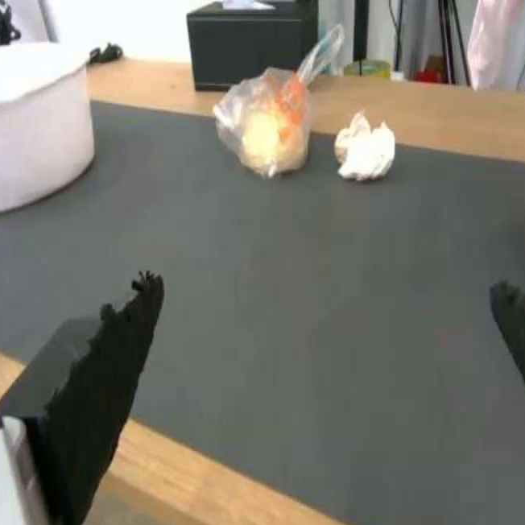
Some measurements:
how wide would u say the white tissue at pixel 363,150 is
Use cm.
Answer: 6.6 centimetres.
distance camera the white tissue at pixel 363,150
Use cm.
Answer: 42.7 centimetres.
